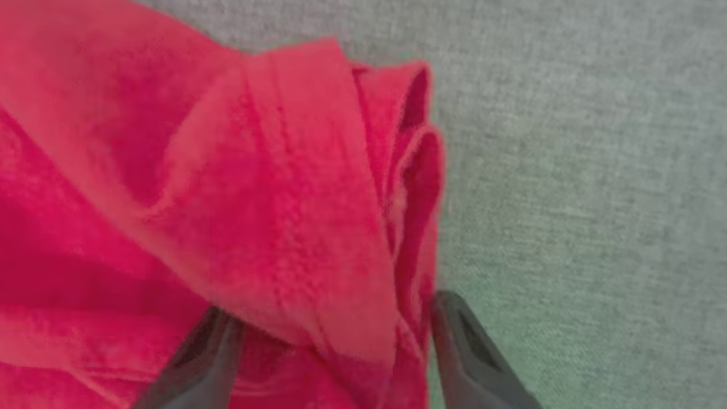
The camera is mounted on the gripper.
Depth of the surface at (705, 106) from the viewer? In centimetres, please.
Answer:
I'd say 10.5 centimetres.
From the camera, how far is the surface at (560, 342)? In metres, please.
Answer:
I'd say 0.107 metres.
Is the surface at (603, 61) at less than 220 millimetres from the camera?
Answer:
Yes.
